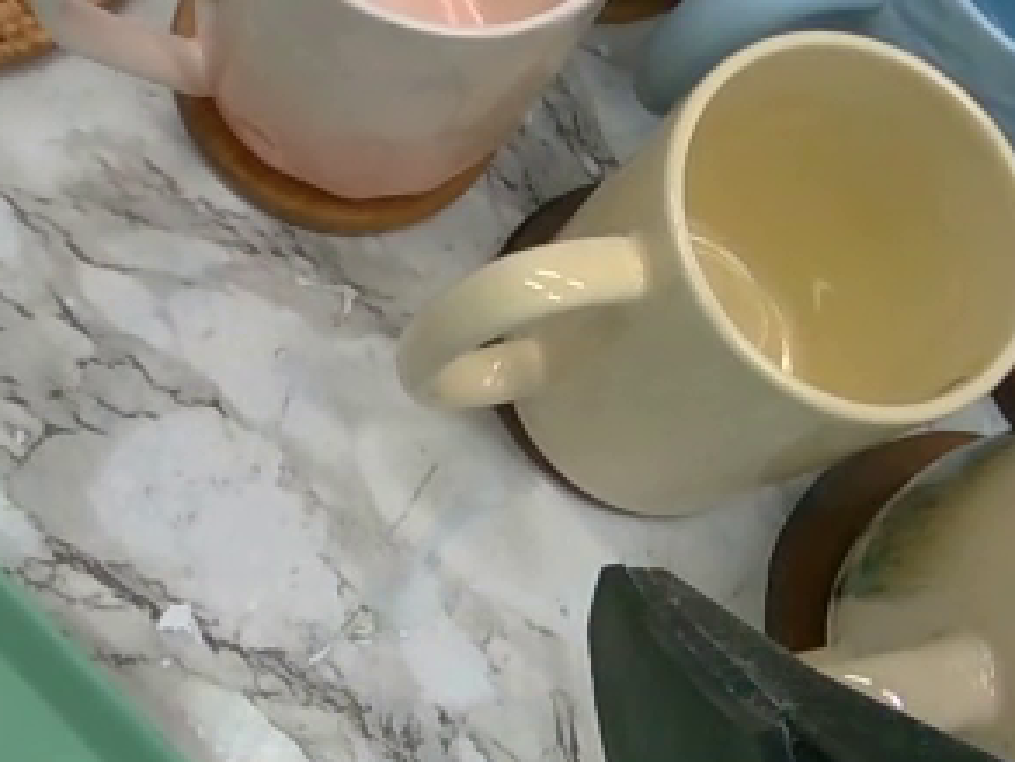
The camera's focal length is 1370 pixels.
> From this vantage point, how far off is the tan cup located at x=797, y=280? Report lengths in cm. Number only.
33.2
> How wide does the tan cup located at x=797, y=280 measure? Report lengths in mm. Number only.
71
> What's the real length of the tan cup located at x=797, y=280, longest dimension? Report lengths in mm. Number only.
120
